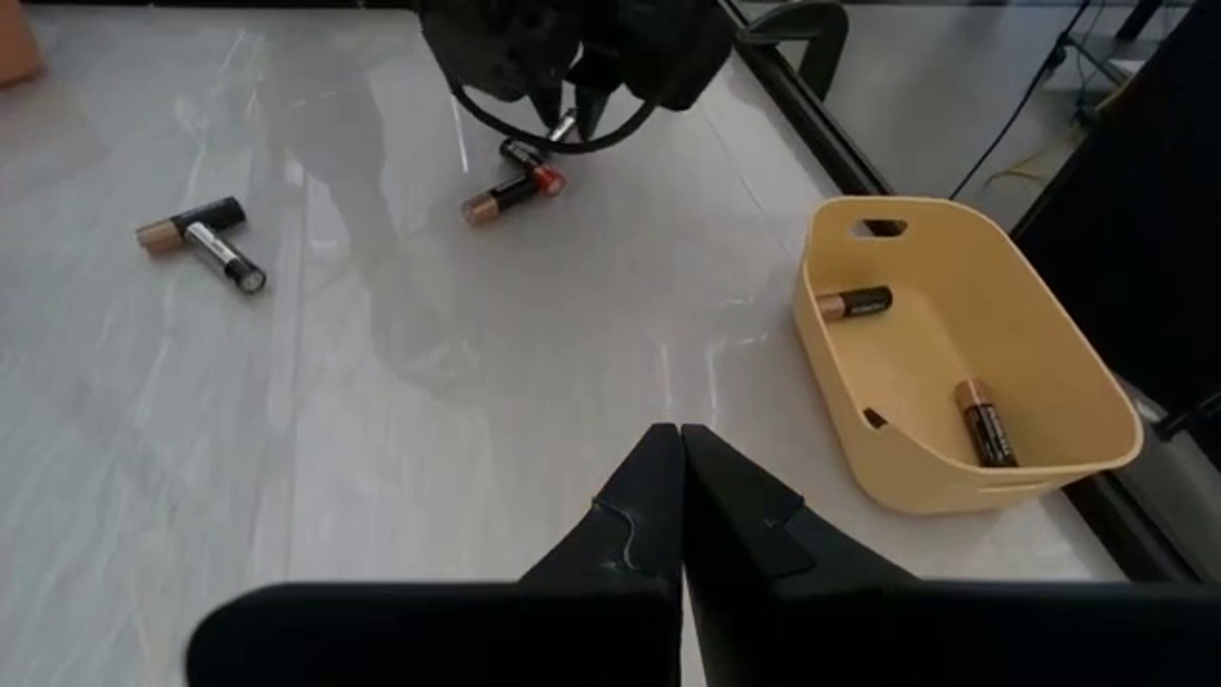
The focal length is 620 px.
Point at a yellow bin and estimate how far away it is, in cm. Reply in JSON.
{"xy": [977, 323], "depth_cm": 31.8}
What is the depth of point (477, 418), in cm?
27.8
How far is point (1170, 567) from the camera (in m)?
0.25
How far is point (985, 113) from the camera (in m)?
2.20
